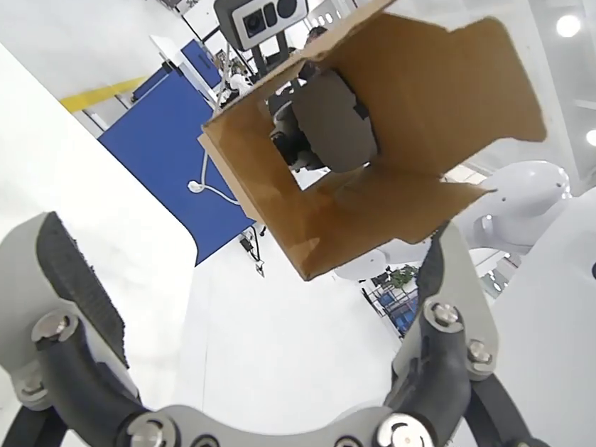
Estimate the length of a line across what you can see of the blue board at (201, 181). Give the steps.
Actual span ≈ 59.1 cm
Opposite edges: (137, 101), (241, 231)
Apparent span = sqrt((241 - 137)^2 + (231 - 101)^2) = 166 px
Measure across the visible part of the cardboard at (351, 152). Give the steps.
Actual span ≈ 10.2 cm
Opposite edges: (260, 221), (508, 35)
Apparent span = sqrt((508 - 260)^2 + (221 - 35)^2) = 310 px
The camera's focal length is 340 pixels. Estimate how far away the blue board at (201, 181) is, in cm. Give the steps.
Distance from the camera = focal length * actual span / apparent span = 340 * 59.1 / 166 = 121.0 cm
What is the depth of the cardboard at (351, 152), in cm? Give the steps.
Distance from the camera = focal length * actual span / apparent span = 340 * 10.2 / 310 = 11.2 cm
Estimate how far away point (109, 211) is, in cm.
51.1
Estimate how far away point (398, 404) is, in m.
0.07
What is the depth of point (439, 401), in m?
0.07
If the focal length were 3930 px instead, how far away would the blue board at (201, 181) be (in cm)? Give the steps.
Distance from the camera = focal length * actual span / apparent span = 3930 * 59.1 / 166 = 1399.2 cm
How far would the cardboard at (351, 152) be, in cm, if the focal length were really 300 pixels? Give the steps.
Distance from the camera = focal length * actual span / apparent span = 300 * 10.2 / 310 = 9.9 cm
